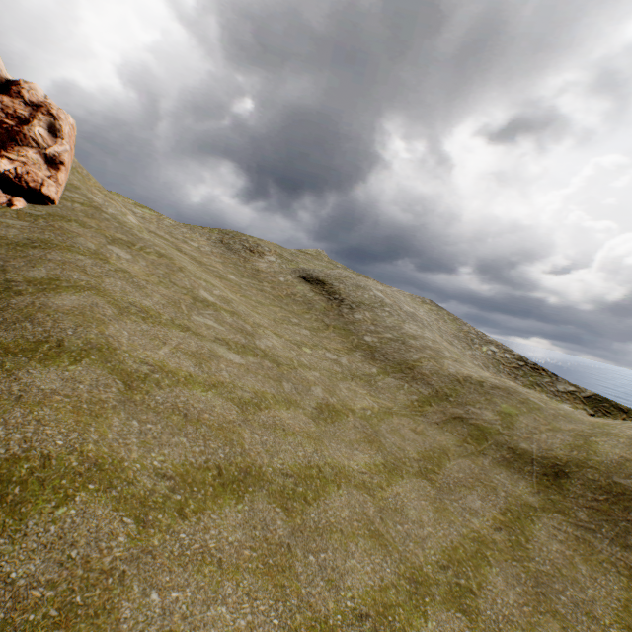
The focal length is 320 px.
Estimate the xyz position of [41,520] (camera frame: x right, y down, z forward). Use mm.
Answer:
(-3902, 2918, 4500)

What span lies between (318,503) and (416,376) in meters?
12.6

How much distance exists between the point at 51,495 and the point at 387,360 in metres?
17.8

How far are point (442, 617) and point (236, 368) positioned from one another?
845 centimetres

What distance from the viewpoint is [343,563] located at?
6.64m

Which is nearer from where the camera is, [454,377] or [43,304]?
[43,304]

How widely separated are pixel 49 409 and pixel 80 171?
21.1 m

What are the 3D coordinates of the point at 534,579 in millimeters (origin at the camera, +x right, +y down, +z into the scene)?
(5716, 6877, 8258)

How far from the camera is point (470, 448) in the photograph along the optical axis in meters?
13.8

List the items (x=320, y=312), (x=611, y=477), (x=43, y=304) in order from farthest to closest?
(x=320, y=312)
(x=611, y=477)
(x=43, y=304)

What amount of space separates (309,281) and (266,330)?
16949 millimetres

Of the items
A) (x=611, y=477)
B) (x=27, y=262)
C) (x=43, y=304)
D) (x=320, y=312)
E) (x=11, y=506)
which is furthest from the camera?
(x=320, y=312)

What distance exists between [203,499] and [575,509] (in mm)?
12001

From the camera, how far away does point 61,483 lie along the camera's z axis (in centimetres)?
493

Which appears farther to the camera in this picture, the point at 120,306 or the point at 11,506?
the point at 120,306

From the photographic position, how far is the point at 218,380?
9.93 metres

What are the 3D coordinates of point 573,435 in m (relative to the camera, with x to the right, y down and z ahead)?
(11.59, 5.40, 14.23)

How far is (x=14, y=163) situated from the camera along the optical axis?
47.3 feet

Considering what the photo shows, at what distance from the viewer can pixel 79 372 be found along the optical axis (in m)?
6.84

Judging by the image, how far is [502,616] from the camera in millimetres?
7055

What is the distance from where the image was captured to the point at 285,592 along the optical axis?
5.66 m

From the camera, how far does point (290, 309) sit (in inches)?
986
